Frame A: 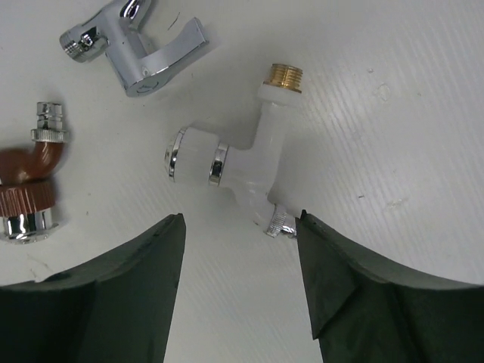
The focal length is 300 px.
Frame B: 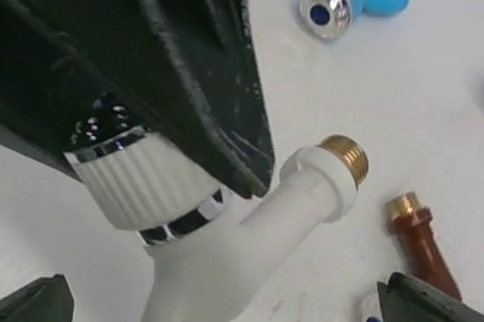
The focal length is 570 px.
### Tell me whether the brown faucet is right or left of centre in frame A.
left

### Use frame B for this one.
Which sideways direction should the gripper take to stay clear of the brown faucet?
left

